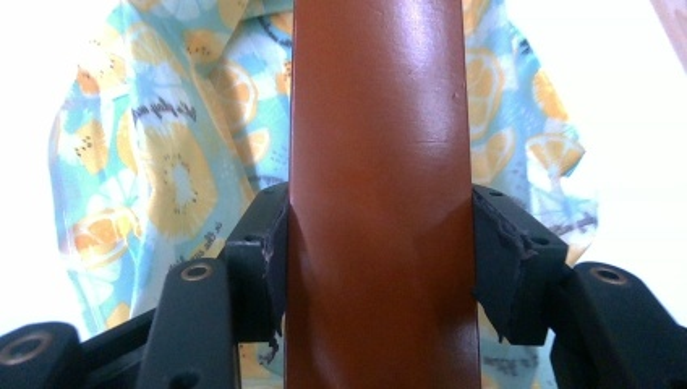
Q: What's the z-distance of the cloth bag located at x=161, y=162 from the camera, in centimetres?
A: 12.8
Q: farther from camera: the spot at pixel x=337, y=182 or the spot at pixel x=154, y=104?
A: spot at pixel x=154, y=104
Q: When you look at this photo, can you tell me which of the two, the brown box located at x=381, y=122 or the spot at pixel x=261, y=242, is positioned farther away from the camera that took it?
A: brown box located at x=381, y=122
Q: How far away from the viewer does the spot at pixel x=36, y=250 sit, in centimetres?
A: 18.0
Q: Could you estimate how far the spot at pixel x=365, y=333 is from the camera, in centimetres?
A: 7.9
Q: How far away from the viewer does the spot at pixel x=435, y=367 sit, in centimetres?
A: 7.8
